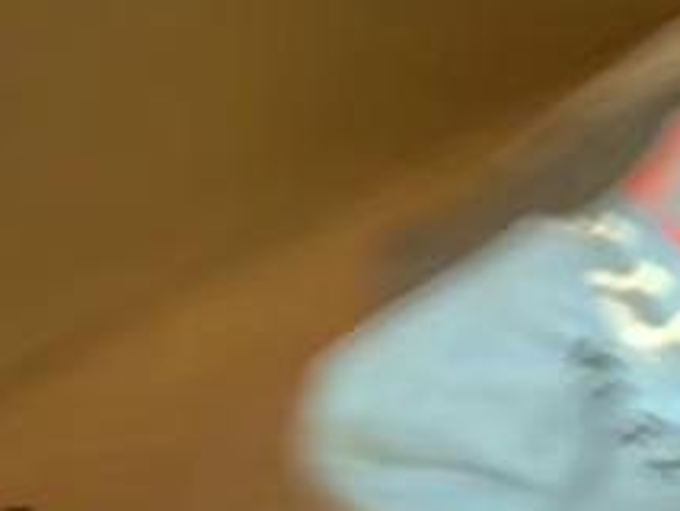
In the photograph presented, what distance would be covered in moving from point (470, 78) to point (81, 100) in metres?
0.17

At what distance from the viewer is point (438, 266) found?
1.247 feet

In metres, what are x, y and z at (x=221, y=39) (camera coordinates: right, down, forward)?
(-0.042, -0.080, 0.392)

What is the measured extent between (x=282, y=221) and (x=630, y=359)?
22.9 centimetres

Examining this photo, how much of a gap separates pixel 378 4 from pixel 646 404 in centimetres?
18.4

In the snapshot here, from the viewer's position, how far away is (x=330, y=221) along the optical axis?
1.703 ft

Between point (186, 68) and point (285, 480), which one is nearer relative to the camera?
point (186, 68)

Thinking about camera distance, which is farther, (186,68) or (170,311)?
(170,311)

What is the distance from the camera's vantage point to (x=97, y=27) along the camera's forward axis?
367mm

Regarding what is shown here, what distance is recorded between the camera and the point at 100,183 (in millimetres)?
442

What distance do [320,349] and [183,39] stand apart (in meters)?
0.17

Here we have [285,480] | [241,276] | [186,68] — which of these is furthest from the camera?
[241,276]

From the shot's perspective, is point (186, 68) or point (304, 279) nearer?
point (186, 68)

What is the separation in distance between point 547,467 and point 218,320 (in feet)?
0.74

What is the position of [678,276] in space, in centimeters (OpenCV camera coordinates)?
(10.9, 0.7, 32.2)

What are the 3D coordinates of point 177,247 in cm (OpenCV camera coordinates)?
(-7.2, -0.4, 50.5)

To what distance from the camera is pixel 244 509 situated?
0.48 metres

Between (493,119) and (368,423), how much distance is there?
7.52 inches

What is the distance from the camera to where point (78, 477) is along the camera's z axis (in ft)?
1.72

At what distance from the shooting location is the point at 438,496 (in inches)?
14.03

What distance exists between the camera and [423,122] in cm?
48.2

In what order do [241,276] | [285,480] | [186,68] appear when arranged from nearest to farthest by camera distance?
[186,68] → [285,480] → [241,276]

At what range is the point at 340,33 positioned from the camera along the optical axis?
410 millimetres
